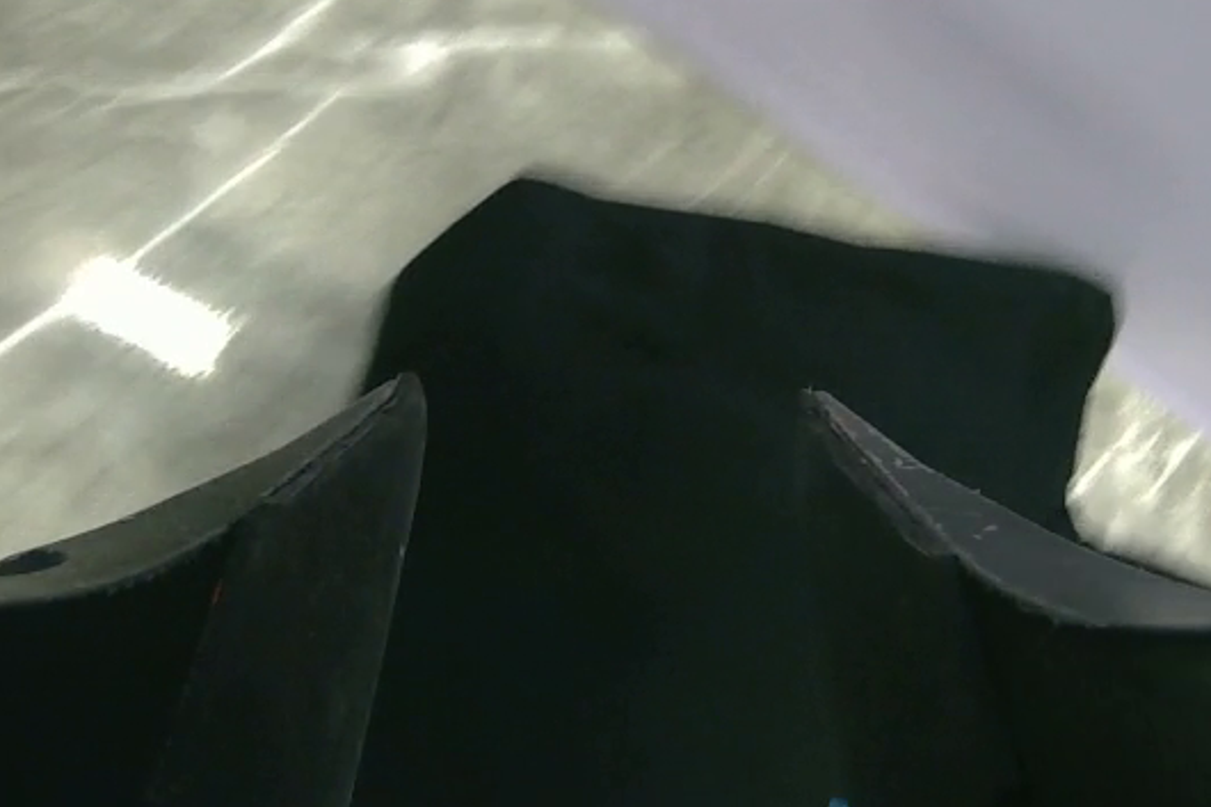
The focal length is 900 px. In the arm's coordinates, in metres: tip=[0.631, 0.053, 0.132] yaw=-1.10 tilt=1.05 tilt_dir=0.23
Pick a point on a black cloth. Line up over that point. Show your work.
Black cloth: pixel (604, 670)
Going straight down, the gripper lands at: (478, 404)
Offset right in the image ≈ 0.038 m
Offset up in the image ≈ -0.075 m
Image right, in the arm's axes = (cos(yaw), sin(yaw)) = (cos(-1.10), sin(-1.10)) = (0.454, -0.891)
Image up, in the arm's axes = (-sin(yaw), cos(yaw)) = (0.891, 0.454)
Move = offset right × image right + offset up × image up = 0.038 × (0.454, -0.891) + (-0.075) × (0.891, 0.454) = (-0.050, -0.068) m
New position = tip + move = (0.631, 0.053) + (-0.050, -0.068) = (0.581, -0.015) m
Length of the move = √((-0.050)² + (-0.068)²) = 0.084 m
Lined up already (within 0.02 m)? 0.084 ≥ 0.02, so no
